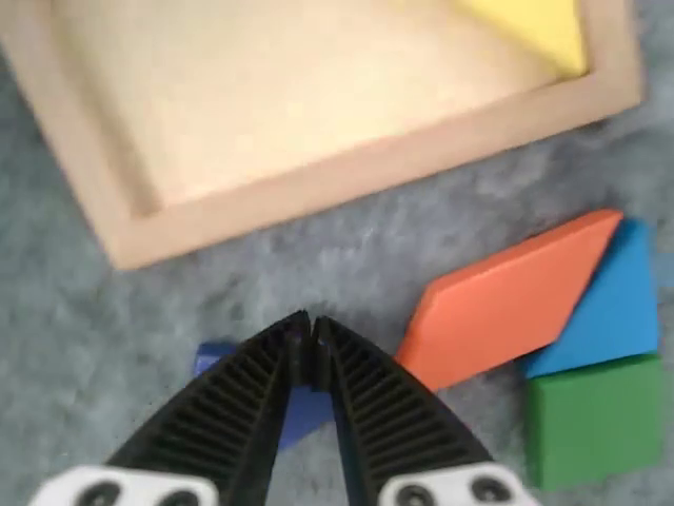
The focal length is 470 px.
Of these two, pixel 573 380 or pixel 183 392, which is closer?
pixel 183 392

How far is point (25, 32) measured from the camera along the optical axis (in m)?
0.091

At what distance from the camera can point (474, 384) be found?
131mm

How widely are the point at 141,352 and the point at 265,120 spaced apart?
6.7 centimetres

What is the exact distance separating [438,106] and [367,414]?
68 millimetres

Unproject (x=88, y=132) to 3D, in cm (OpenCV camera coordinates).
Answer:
(-5.3, -2.5, 9.7)

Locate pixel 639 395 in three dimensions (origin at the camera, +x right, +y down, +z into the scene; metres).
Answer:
(0.077, 0.038, 0.126)

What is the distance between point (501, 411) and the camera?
134 mm

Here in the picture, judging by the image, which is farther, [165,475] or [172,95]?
[172,95]

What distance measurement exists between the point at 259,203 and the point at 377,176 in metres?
0.027

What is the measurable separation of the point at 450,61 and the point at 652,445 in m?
0.116

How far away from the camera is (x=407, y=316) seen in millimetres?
125

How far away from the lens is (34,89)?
9.4cm

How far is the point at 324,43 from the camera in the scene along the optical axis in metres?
0.102

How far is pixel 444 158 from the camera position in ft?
0.349

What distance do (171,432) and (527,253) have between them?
0.281ft

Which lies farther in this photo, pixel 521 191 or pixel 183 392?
pixel 521 191

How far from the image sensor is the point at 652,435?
130 millimetres

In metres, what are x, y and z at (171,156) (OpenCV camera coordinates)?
(-0.039, -0.022, 0.106)

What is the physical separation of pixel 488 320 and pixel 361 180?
0.047 meters

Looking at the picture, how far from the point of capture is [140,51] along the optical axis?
0.329ft
